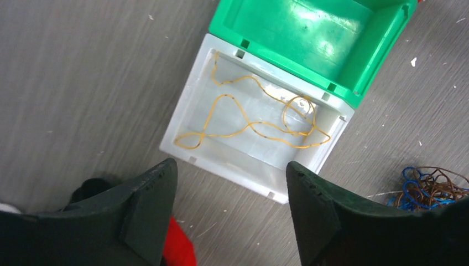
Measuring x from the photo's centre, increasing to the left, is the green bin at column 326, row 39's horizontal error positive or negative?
negative

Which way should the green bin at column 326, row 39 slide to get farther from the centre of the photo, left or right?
right

